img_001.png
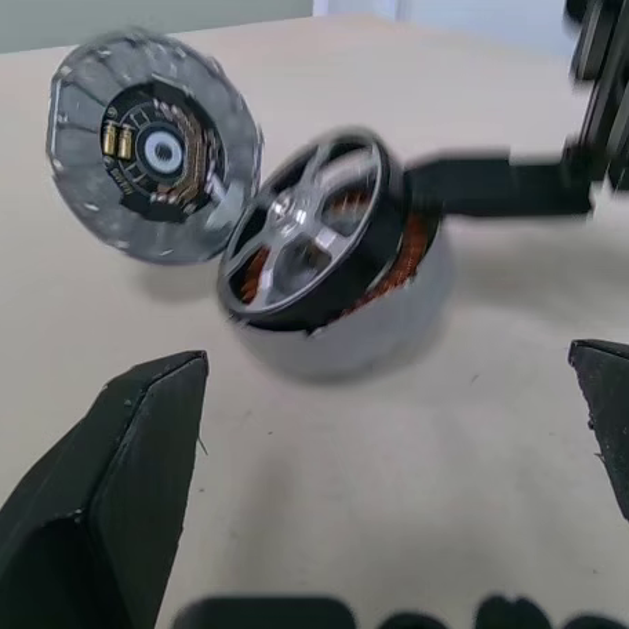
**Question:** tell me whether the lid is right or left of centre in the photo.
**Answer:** Left.

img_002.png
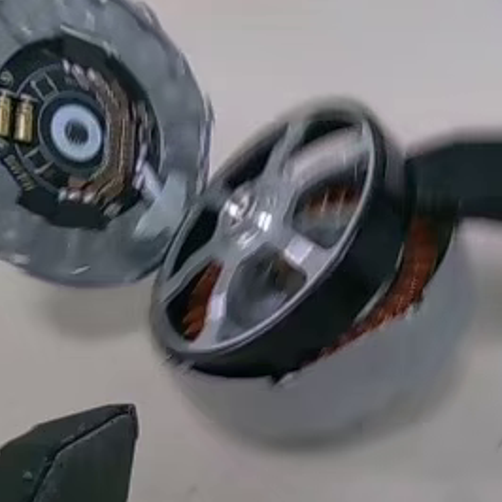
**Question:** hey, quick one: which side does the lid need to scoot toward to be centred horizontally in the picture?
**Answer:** Right.

